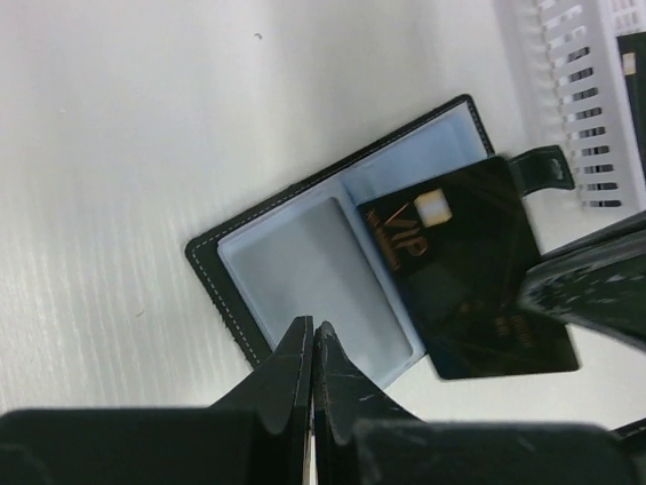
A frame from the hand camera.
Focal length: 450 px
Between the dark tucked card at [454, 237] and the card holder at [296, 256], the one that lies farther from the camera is the card holder.
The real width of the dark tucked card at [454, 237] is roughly 4.9 centimetres.
